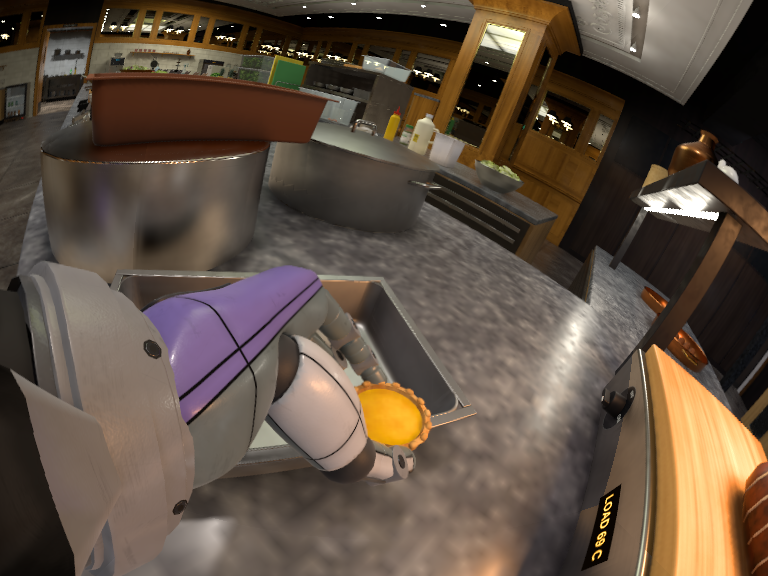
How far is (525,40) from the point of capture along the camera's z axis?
2.455m

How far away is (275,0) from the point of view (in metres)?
4.739

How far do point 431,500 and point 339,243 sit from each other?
0.438 meters

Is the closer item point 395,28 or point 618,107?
point 618,107

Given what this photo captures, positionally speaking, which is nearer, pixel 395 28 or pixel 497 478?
pixel 497 478

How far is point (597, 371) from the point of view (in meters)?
0.485

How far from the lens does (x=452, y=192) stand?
1557 mm

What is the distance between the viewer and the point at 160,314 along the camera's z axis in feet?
0.199

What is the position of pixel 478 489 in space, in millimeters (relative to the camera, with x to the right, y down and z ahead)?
(87, 185, 245)

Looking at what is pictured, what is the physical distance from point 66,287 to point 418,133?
1973mm

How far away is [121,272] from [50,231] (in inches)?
7.58

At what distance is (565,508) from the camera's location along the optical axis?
0.785 ft

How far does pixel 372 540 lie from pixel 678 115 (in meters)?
6.644

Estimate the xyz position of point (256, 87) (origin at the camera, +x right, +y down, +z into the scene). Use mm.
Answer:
(-172, -270, 350)

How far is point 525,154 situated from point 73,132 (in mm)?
6275

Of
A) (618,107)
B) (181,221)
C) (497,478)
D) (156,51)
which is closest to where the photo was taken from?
(497,478)

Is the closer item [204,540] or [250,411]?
[250,411]

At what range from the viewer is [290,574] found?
0.478ft

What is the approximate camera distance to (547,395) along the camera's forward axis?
1.276 feet

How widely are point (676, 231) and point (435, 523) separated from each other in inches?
245.75

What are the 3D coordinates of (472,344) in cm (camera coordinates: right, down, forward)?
(12.5, 8.0, 43.6)

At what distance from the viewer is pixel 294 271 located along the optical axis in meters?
0.123

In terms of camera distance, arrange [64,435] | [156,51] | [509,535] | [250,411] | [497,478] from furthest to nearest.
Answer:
[156,51]
[497,478]
[509,535]
[250,411]
[64,435]
